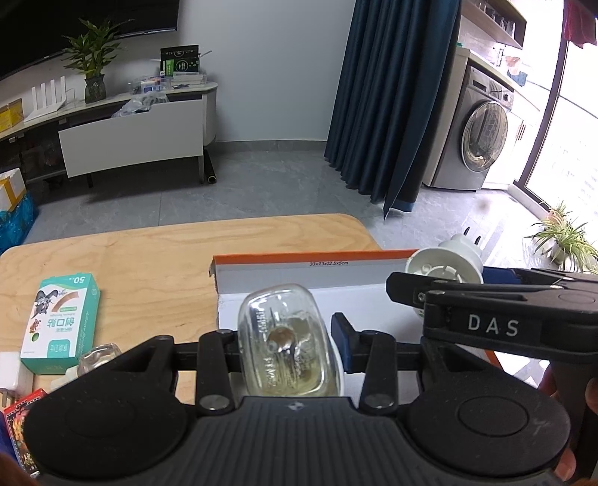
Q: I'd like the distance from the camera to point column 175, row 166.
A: The depth is 131.3 centimeters.
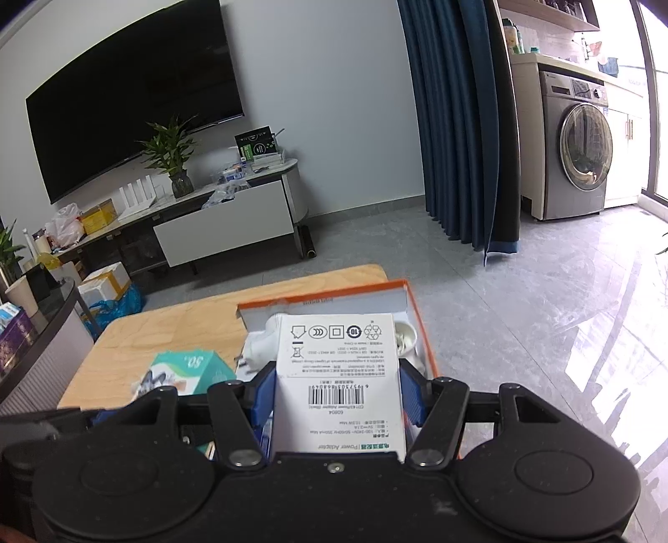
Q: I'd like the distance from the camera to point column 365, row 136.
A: The depth is 152.4 centimeters.
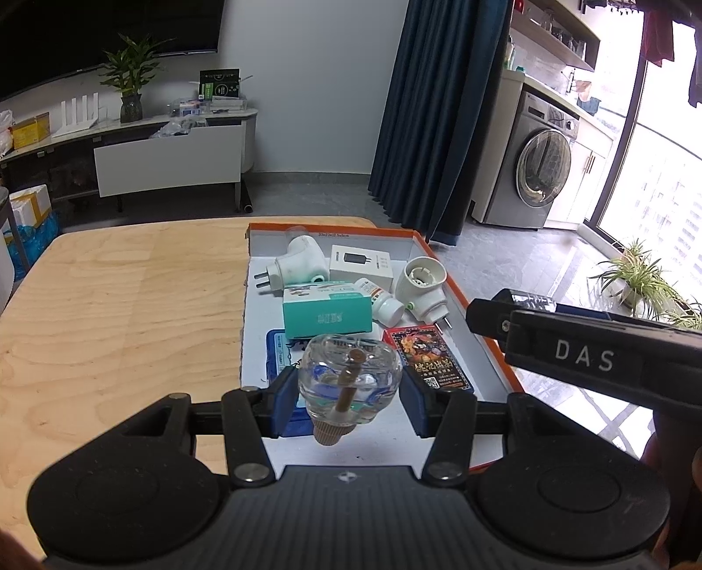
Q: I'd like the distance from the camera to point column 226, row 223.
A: The depth is 49.1 centimeters.
